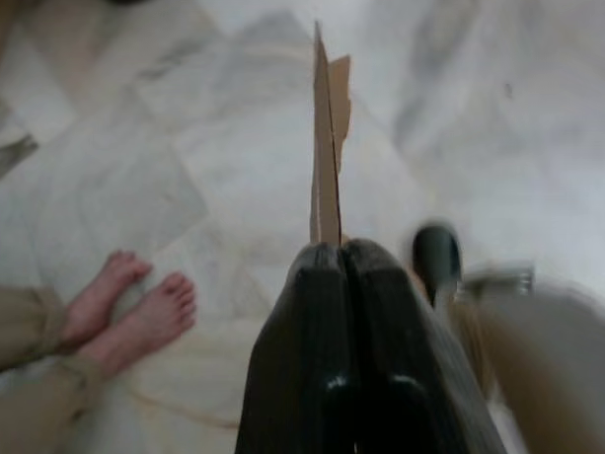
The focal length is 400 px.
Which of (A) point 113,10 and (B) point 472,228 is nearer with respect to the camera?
(B) point 472,228

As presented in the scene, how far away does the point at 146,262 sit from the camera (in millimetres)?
761

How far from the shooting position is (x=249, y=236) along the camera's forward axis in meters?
0.702

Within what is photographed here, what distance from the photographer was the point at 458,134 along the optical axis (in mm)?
635

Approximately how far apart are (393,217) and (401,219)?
0.013 meters

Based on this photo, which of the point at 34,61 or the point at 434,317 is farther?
the point at 34,61

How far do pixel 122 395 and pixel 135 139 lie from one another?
0.503 meters

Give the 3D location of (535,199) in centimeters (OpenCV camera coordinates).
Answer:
(35.4, -4.1, 59.4)

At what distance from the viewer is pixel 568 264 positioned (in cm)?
56.9

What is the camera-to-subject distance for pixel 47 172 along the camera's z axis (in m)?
0.860

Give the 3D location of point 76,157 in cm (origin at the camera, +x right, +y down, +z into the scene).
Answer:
(-48.0, -14.8, 84.7)

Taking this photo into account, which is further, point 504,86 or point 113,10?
point 113,10

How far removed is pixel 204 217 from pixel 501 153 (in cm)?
51.7

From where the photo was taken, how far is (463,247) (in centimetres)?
61.4

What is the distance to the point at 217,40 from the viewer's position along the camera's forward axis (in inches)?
32.21

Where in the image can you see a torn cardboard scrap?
(327,148)

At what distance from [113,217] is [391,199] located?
21.69 inches

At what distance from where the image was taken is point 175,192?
2.519 ft
